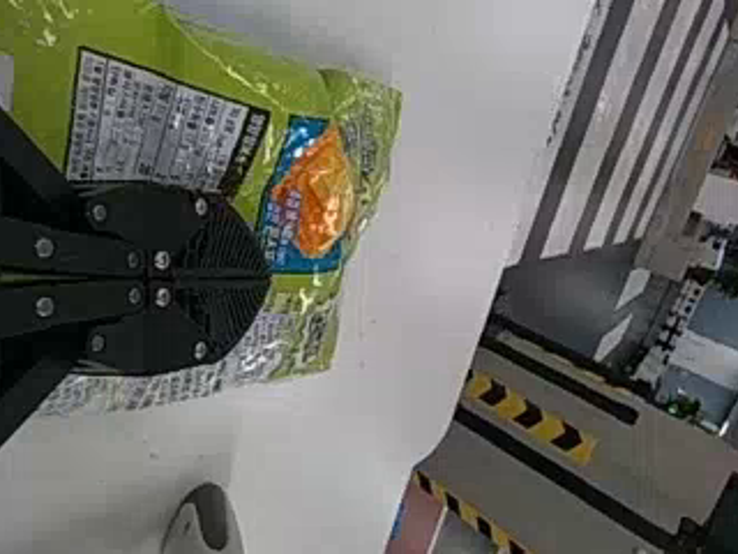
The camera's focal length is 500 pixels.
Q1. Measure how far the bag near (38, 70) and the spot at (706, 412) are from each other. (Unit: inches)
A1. That's roughly 594.0 inches.

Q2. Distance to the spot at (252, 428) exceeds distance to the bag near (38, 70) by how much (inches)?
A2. My estimate is 6.9 inches.

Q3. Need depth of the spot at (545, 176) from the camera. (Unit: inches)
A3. It's roughly 100.1 inches from the lens.

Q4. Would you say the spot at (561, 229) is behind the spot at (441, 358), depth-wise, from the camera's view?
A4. yes

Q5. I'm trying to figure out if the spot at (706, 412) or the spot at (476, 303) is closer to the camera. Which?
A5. Going with the spot at (476, 303).

